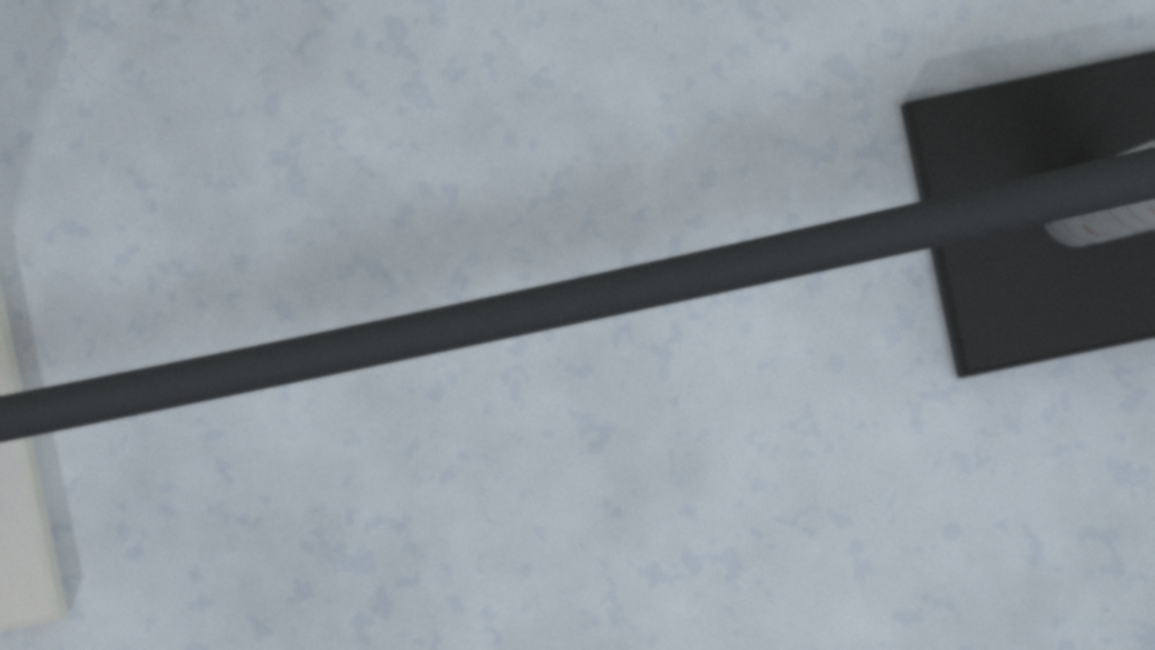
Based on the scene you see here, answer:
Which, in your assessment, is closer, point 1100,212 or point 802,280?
point 1100,212

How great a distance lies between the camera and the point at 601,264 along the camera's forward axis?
730 mm

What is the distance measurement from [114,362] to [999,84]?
0.969 feet

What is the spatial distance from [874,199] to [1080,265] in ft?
0.223

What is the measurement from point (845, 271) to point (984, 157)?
5.7cm

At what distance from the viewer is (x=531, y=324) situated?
569 mm

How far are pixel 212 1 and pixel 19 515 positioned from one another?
175mm

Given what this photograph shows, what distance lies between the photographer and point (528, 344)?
0.730m

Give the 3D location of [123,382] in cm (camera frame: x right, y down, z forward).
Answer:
(-11.3, 1.4, 56.7)

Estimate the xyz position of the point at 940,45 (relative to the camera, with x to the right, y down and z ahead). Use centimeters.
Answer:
(11.7, -9.0, 73.1)

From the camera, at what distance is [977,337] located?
2.344 feet

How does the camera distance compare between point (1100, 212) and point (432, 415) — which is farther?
point (432, 415)

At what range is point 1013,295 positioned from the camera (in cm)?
71.5

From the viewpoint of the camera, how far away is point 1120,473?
72.8 cm

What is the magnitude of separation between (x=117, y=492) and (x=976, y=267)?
0.283 m

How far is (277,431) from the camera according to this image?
729 millimetres

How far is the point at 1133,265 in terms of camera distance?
715 millimetres

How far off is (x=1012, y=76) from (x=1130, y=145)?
1.74 inches

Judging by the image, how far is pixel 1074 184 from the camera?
516mm

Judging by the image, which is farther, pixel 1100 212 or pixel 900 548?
pixel 900 548

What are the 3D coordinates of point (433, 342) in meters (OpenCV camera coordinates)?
(-0.036, 0.004, 0.572)
